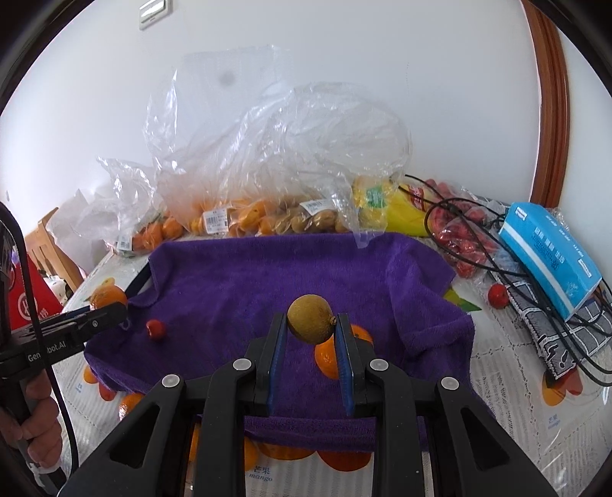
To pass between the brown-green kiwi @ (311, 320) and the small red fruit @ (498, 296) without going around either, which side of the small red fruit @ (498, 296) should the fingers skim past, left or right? left
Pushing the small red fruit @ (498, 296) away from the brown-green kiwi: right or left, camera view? right
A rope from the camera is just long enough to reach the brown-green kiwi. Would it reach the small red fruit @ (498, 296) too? no
